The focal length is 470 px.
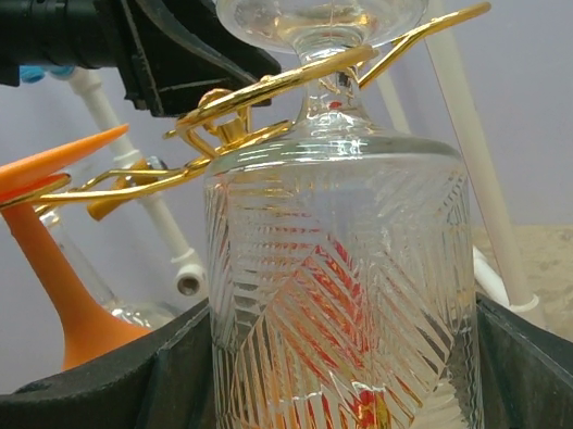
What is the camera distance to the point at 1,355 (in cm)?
69.9

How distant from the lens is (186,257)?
65.0 centimetres

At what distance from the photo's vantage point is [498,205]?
0.423 metres

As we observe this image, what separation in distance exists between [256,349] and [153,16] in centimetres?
27.7

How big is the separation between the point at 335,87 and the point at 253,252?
0.046 meters

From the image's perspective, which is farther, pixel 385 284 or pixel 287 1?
pixel 287 1

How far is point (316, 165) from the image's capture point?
0.304 ft

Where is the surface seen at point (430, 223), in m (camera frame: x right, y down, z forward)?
(0.030, 0.002, 0.094)

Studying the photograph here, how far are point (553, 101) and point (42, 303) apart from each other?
2.536 ft

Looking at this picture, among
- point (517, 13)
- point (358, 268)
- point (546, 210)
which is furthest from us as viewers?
point (546, 210)

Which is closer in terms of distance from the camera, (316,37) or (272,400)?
(272,400)

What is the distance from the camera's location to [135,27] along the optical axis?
322 mm

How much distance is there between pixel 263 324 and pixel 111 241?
0.742 m

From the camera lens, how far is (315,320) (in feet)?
0.298

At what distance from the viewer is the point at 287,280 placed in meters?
0.093

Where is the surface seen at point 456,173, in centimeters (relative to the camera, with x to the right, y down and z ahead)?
(3.7, -0.9, 9.9)

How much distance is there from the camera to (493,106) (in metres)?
0.663

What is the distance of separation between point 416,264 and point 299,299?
2.4cm

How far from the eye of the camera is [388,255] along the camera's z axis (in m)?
0.091

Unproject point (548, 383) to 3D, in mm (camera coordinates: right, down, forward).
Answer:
(41, 27, 70)

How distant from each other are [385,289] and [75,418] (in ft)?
0.179

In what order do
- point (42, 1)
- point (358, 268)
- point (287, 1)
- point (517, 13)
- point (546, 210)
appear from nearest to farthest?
point (358, 268) < point (287, 1) < point (42, 1) < point (517, 13) < point (546, 210)

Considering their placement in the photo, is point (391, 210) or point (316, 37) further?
point (316, 37)
